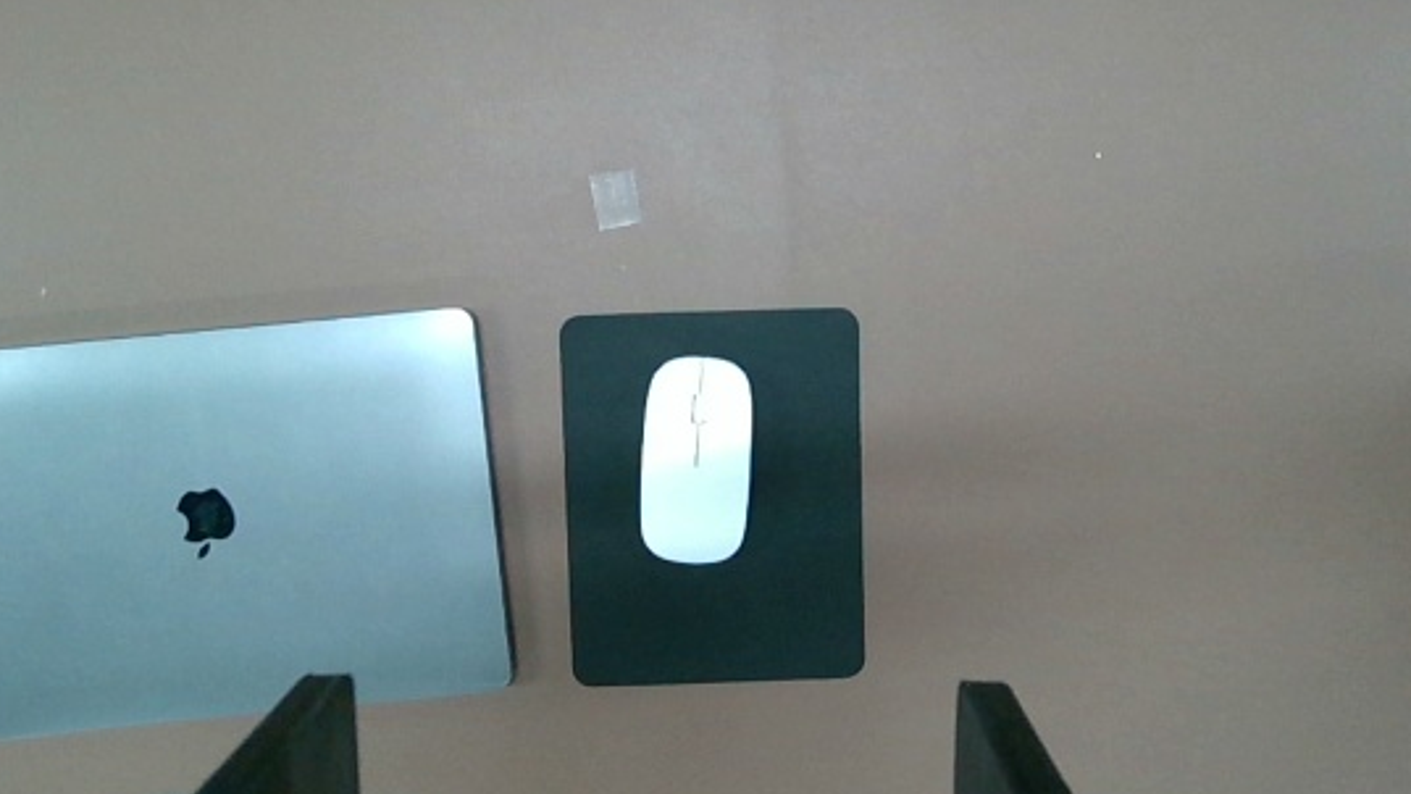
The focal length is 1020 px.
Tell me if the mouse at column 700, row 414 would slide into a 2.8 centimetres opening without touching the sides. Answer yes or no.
No
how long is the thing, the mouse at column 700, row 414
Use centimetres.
Around 11.1 centimetres
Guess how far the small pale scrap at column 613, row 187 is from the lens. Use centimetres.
Around 55.2 centimetres
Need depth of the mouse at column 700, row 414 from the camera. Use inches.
Around 21.3 inches
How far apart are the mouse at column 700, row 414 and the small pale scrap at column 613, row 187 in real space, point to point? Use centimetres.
Around 13.0 centimetres
